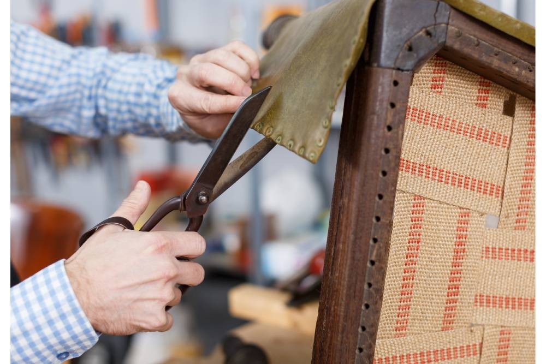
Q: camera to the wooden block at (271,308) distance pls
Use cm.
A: 97 centimeters
